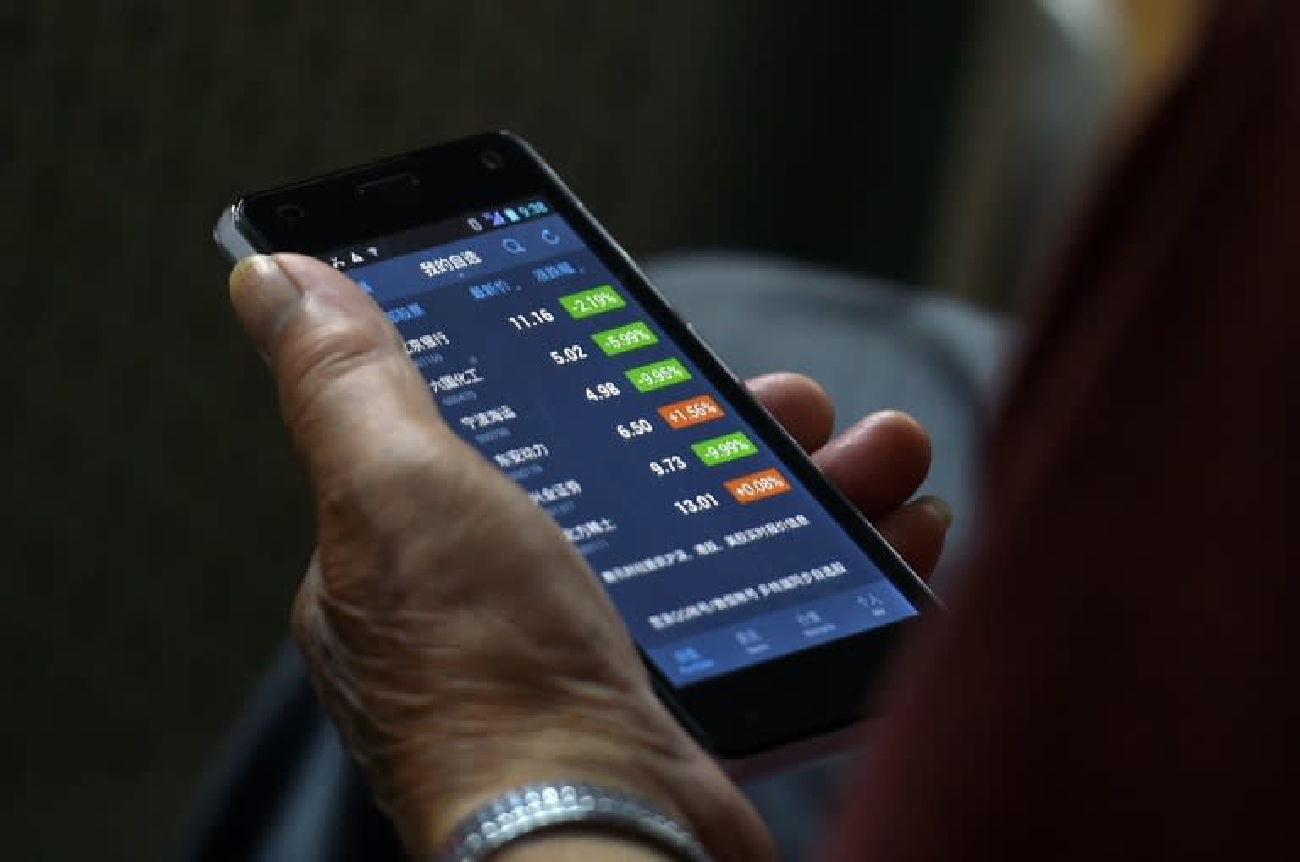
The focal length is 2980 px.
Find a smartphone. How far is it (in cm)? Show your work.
Pixel: (616, 432)
Edges: (363, 168), (870, 707)
Span in the image = sqrt((870 - 363)^2 + (707 - 168)^2) = 740 px
True span: about 12.5 cm
Depth = focal length * true span / span in the image = 2980 * 12.5 / 740 = 50.3 cm
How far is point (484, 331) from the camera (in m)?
0.510
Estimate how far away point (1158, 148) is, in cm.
32.0
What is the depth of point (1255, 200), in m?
0.317
